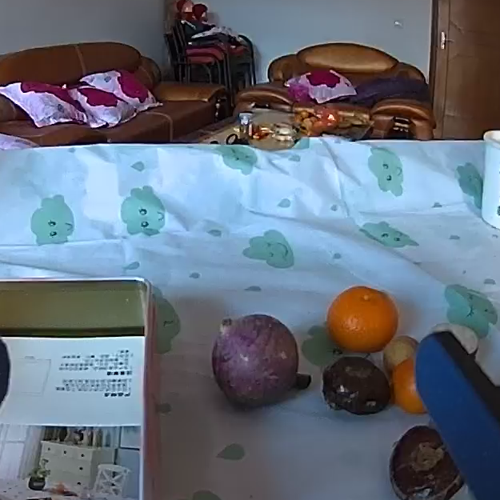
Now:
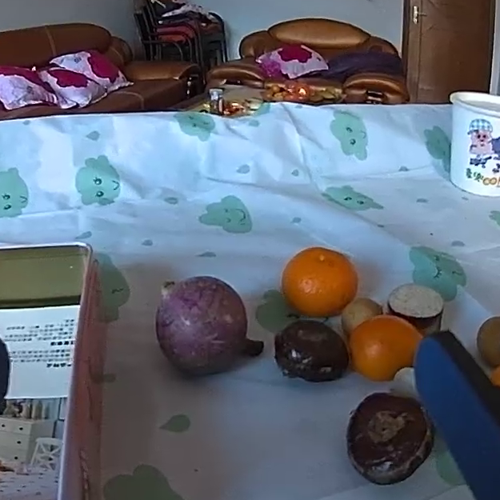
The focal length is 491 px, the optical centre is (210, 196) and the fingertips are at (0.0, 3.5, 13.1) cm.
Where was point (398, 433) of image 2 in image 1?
[438, 463]
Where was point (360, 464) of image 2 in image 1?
[402, 491]
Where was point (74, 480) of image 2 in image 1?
out of view
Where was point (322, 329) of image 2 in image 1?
[366, 365]
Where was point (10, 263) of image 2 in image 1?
[66, 294]
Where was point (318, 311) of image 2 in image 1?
[360, 347]
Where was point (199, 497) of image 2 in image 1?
out of view
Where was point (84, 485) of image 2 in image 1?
out of view
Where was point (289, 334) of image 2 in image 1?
[337, 370]
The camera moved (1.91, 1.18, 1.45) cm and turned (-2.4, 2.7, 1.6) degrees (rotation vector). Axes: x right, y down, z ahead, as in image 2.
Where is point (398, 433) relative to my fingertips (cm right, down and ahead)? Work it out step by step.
Match in image 1: (438, 463)
Lens distortion: too large to triangulate
Estimated depth ≈ 16.8 cm
Right of the camera ≈ 7.5 cm
Down from the camera ≈ 9.4 cm
Offset = (right, down, depth) − fingertips = (7.5, 9.4, 16.8) − (0.0, 3.5, 13.1) = (7.5, 5.9, 3.7) cm
Between the fingers? no
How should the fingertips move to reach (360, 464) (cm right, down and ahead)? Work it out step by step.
Match in image 1: (402, 491)
Lens distortion: too large to triangulate
Estimated depth ≈ 17.0 cm
Right of the camera ≈ 6.1 cm
Down from the camera ≈ 10.8 cm
Offset = (right, down, depth) − fingertips = (6.1, 10.8, 17.0) − (0.0, 3.5, 13.1) = (6.1, 7.3, 3.9) cm
Between the fingers? no
